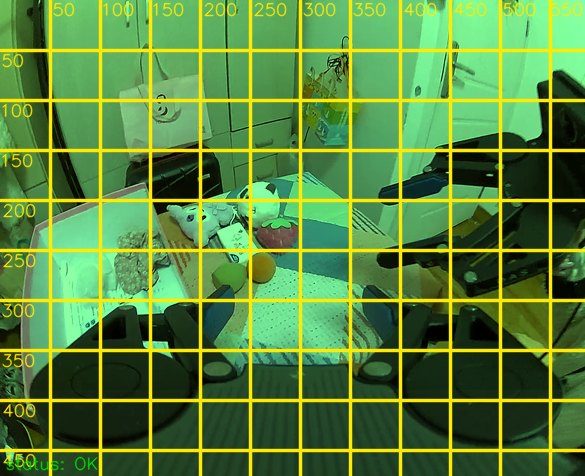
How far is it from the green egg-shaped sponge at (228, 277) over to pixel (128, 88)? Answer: ~85.3 cm
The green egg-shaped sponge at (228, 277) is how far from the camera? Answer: ~33.7 cm
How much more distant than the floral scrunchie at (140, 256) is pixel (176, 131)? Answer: ~49.6 cm
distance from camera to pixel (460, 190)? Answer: ~124.1 cm
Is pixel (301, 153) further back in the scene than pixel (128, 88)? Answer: yep
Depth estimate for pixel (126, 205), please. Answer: ~35.3 cm
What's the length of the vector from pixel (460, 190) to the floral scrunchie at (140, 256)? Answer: ~142.9 cm
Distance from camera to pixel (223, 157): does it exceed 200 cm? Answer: nope
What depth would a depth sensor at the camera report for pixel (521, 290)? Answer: ~112.2 cm
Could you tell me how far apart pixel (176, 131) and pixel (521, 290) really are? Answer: ~185.0 cm
